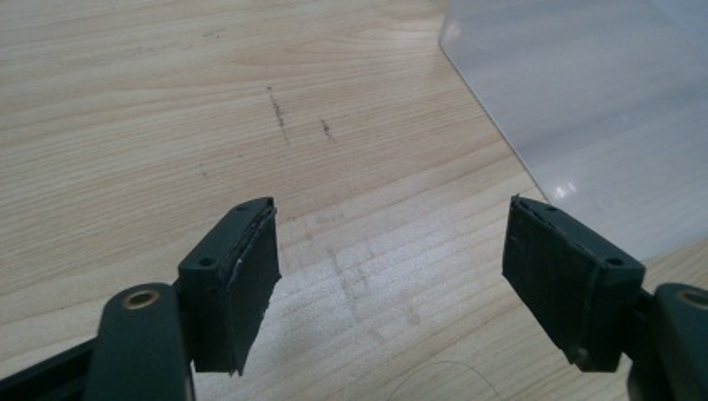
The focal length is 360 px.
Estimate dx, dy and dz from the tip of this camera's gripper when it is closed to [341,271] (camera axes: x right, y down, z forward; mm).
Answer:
(-15, 23, 41)

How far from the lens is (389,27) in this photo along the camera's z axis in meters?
0.229

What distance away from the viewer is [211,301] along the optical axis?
68mm

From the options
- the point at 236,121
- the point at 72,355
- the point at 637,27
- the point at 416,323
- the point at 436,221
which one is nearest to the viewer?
the point at 72,355

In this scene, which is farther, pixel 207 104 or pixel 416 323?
pixel 207 104

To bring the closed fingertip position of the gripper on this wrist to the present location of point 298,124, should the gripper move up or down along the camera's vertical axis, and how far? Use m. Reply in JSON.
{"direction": "up", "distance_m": 0.047}

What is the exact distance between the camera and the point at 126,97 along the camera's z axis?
191 mm

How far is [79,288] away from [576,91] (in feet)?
0.890

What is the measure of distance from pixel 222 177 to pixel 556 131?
0.582 ft

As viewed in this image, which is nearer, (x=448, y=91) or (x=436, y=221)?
(x=436, y=221)

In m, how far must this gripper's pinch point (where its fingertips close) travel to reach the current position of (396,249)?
0.049

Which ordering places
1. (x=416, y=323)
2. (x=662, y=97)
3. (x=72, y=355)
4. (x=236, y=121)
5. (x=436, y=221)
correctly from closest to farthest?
(x=72, y=355) < (x=416, y=323) < (x=436, y=221) < (x=236, y=121) < (x=662, y=97)

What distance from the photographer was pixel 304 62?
0.210m

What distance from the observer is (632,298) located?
68 mm

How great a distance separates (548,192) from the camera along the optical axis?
17.9cm

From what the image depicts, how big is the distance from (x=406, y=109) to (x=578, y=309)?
14.6 centimetres

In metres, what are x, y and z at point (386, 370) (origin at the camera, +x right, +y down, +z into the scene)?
(0.012, 0.064, 0.137)

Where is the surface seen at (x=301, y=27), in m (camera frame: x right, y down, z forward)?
(-0.033, -0.108, 0.224)

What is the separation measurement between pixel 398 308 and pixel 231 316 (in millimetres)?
91

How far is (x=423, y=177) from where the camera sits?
17.8 centimetres

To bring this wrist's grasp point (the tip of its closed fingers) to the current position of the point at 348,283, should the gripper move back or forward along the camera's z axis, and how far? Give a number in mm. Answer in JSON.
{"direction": "forward", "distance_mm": 38}

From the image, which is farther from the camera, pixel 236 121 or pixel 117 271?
pixel 236 121

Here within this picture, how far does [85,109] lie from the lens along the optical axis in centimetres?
18.6

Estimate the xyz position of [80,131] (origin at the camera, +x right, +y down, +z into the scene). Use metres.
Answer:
(-0.136, -0.035, 0.179)

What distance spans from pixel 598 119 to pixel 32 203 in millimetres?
289

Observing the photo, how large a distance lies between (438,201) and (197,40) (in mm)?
168

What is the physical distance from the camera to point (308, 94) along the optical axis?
19.9cm
